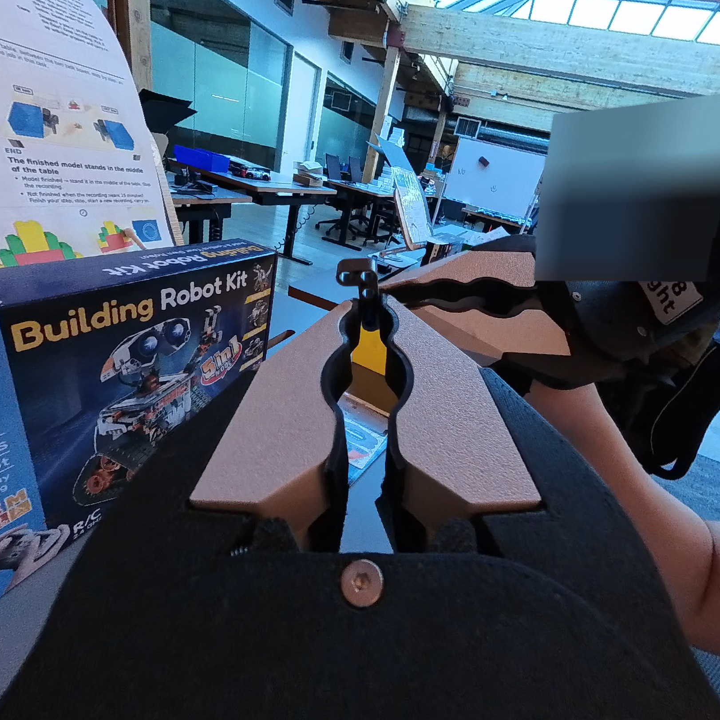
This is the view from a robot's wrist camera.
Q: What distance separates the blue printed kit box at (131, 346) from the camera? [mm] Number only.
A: 288
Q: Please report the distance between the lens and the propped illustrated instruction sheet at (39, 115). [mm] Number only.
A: 300
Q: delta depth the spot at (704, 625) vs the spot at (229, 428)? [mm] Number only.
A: 220
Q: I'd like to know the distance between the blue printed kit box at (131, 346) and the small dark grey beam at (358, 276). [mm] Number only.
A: 237
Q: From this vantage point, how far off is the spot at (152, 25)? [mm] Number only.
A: 3562
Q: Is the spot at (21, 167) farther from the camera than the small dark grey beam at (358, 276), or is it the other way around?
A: spot at (21, 167)
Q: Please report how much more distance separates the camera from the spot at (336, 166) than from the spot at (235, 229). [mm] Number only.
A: 736
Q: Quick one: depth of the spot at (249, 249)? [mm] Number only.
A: 394
